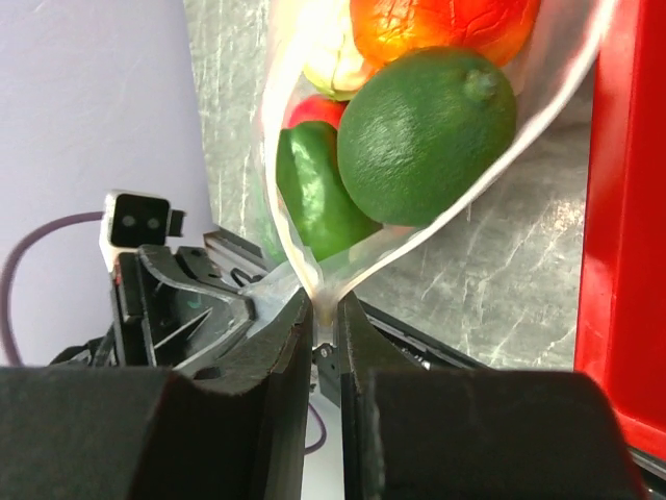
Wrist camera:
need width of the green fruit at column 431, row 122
About 7.1 cm
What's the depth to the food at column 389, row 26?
About 15.6 cm
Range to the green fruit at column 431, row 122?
About 14.3 cm
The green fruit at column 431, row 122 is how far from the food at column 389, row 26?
About 4.5 cm
